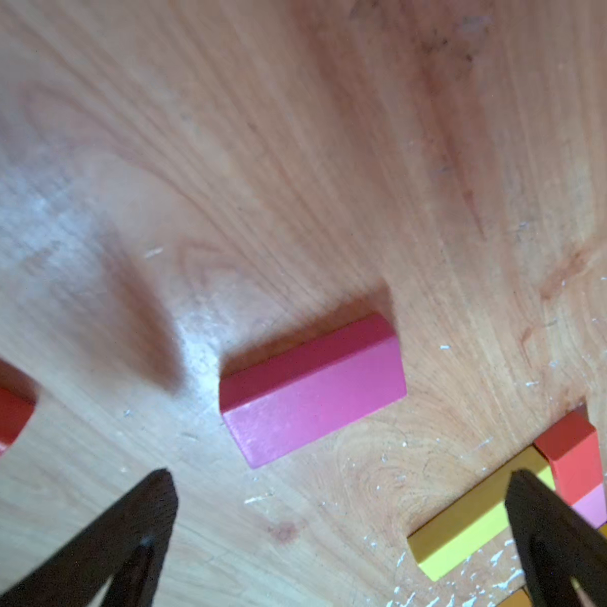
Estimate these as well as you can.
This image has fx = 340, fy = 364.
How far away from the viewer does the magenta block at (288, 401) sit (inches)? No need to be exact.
4 inches
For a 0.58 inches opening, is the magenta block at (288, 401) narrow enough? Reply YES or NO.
NO
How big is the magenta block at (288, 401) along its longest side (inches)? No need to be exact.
2 inches
